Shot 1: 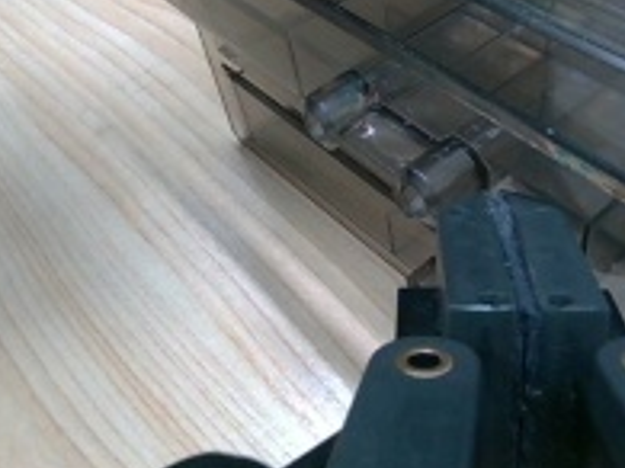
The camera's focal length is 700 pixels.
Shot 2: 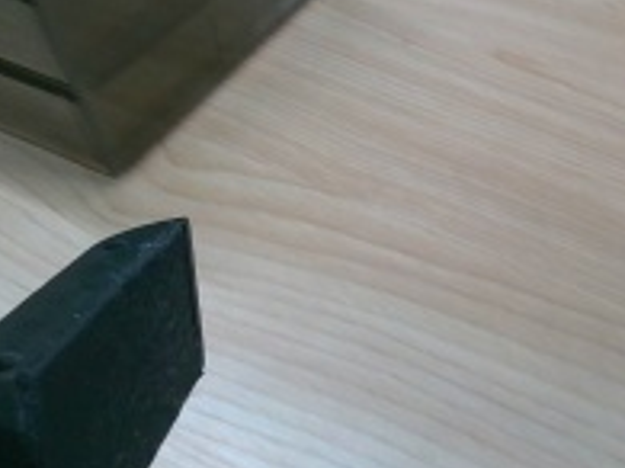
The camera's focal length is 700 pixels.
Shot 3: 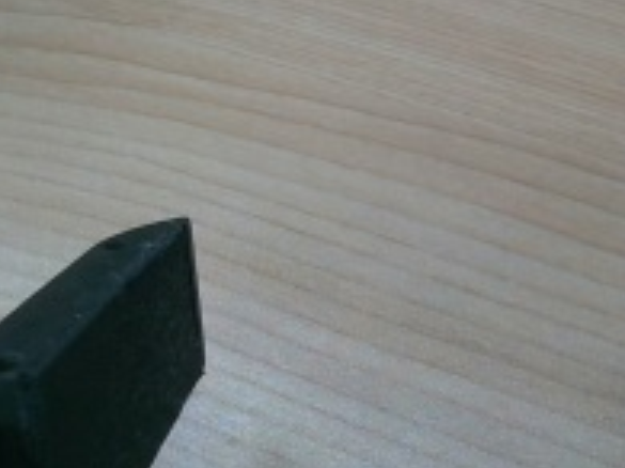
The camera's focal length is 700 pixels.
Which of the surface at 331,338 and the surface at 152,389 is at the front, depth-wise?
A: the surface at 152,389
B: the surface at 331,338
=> A
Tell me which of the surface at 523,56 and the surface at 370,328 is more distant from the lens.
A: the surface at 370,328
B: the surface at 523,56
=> B
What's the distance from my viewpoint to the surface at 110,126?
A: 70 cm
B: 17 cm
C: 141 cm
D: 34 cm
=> B
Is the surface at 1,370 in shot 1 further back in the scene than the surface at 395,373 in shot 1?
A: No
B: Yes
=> B
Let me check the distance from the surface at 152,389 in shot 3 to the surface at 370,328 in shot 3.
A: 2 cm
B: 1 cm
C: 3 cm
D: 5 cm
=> D
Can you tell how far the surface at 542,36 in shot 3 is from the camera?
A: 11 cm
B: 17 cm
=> B
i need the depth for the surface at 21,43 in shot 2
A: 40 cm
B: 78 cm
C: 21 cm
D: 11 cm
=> C
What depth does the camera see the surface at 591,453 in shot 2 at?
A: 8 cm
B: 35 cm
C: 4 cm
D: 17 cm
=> D
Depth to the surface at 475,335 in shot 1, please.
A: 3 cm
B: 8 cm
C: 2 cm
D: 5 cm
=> B
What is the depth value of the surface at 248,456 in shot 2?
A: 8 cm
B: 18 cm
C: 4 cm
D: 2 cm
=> B
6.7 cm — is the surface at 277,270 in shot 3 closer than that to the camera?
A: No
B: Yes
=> A
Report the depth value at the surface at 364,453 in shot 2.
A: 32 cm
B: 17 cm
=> B
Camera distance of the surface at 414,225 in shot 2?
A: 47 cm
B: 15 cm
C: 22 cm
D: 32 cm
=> C
